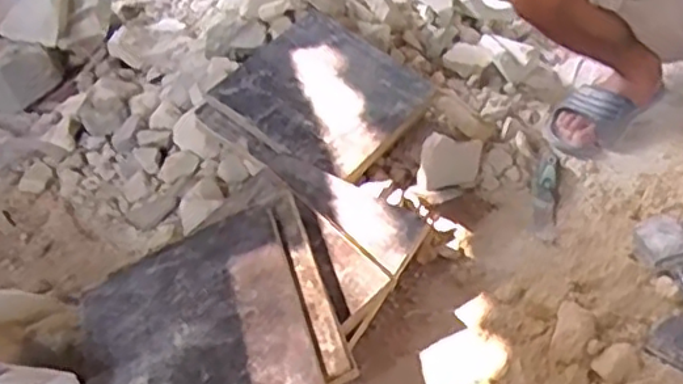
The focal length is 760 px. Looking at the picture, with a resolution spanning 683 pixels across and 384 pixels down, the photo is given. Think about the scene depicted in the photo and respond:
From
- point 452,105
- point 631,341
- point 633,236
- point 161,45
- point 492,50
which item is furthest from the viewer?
point 161,45

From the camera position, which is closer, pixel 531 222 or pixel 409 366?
pixel 409 366

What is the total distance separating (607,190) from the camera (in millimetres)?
1070

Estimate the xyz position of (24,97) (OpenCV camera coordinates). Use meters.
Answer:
(-0.571, -0.170, 1.372)

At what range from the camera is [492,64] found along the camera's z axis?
126.0cm

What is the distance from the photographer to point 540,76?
130.7cm

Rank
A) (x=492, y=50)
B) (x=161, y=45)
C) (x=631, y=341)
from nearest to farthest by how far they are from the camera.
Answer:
(x=631, y=341)
(x=492, y=50)
(x=161, y=45)

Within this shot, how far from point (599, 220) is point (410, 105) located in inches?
11.97

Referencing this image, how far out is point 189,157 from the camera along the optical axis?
3.736 feet

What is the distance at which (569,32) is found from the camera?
3.322ft

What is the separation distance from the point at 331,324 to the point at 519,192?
418 millimetres

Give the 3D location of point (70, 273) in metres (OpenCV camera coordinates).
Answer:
(-0.369, 0.110, 1.035)

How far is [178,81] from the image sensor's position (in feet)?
4.14

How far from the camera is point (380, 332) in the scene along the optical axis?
35.68 inches

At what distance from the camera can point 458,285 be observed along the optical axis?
96.4 centimetres

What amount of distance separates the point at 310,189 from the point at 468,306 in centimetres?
24.8

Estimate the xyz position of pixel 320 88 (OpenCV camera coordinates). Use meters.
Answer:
(-0.030, -0.148, 1.080)

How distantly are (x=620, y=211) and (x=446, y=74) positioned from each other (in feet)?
1.34

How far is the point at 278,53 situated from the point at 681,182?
610mm

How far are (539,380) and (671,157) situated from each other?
469 mm

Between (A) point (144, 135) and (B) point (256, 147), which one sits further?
(A) point (144, 135)

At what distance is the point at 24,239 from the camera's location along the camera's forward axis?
43.53 inches

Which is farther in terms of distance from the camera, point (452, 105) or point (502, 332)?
point (452, 105)
